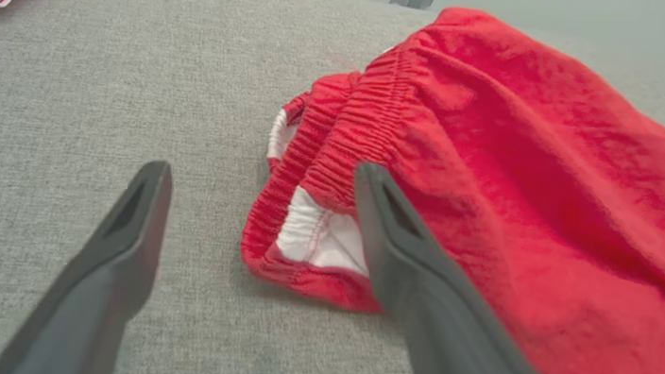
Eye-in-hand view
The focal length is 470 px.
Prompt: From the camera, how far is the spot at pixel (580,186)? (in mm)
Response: Roughly 187 millimetres from the viewpoint.

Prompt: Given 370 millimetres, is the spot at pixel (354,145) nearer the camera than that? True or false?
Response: true

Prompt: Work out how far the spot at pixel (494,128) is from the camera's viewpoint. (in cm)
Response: Somewhere near 17.7 centimetres.

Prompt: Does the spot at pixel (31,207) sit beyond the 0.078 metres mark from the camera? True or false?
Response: true

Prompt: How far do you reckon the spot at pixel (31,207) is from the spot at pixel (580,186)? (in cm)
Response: My estimate is 20.5 centimetres.

